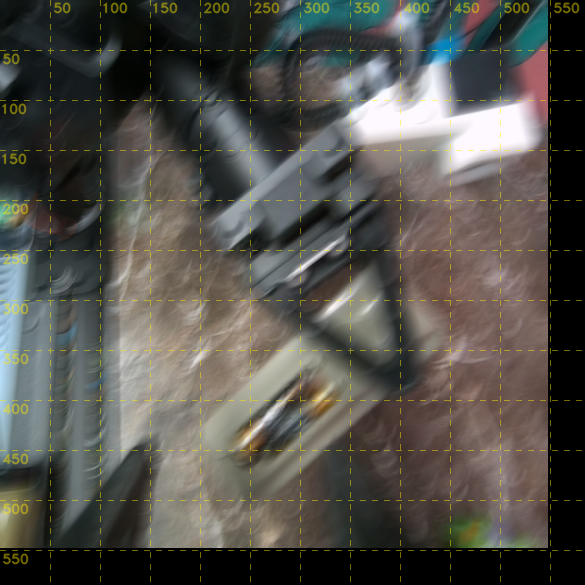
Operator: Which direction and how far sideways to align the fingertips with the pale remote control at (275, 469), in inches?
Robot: right: 0.8 in
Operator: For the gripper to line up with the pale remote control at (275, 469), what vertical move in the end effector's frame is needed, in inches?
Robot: down: 2.4 in
